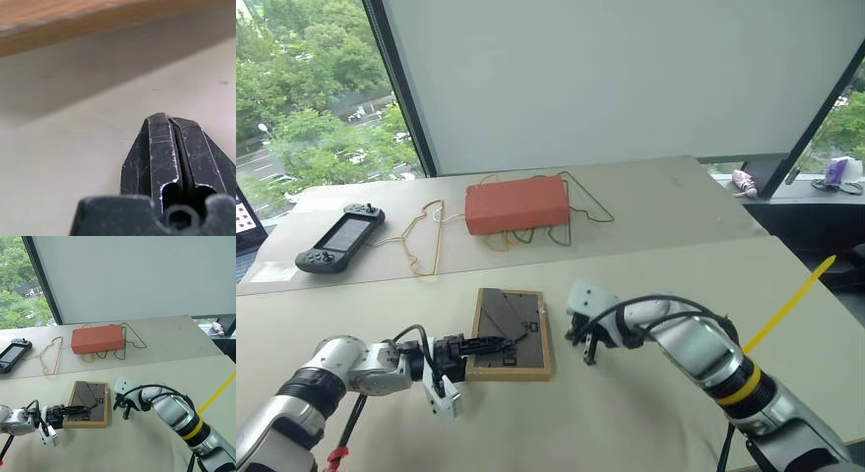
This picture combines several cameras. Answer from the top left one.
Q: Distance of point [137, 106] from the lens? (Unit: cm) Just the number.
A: 11.3
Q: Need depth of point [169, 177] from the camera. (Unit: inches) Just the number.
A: 2.5
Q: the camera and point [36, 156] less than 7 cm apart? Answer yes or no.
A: no
